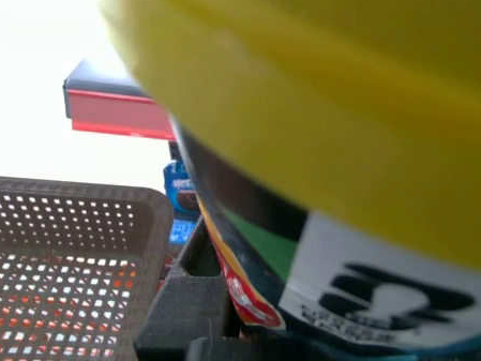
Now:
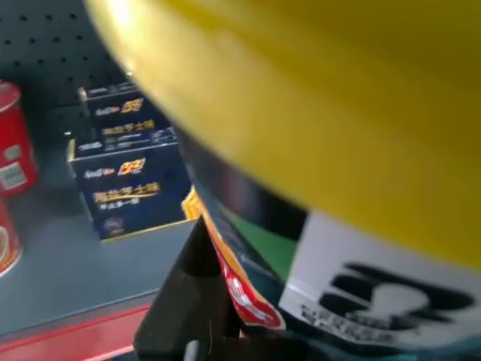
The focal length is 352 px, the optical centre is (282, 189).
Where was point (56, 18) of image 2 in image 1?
out of view
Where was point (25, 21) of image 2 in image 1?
out of view
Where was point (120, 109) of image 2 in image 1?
out of view
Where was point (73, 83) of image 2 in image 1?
out of view
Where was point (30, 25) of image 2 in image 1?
out of view
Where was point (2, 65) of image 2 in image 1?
out of view
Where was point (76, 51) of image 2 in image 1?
out of view
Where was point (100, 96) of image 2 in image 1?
out of view
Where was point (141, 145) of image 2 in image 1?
out of view
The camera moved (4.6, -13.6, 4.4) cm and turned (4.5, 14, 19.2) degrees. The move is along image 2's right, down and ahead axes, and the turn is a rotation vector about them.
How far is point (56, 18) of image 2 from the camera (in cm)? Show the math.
Same point in image 1: out of view, so can't triangulate
Depth by eye: about 39.3 cm
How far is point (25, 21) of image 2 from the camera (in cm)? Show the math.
Same point in image 1: out of view, so can't triangulate
Depth by eye: about 38.3 cm
